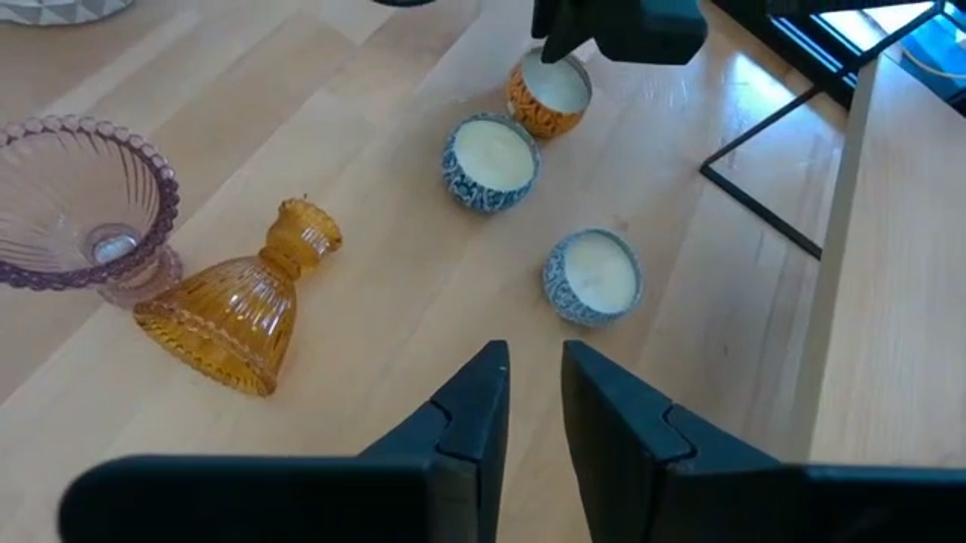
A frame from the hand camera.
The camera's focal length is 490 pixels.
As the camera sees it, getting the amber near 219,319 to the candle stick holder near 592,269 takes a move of 18.2 centimeters right, 2.3 centimeters up and 10.7 centimeters forward.
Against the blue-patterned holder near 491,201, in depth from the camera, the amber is closer.
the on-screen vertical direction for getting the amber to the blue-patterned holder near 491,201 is up
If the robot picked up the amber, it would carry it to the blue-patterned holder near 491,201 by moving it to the right in the frame.
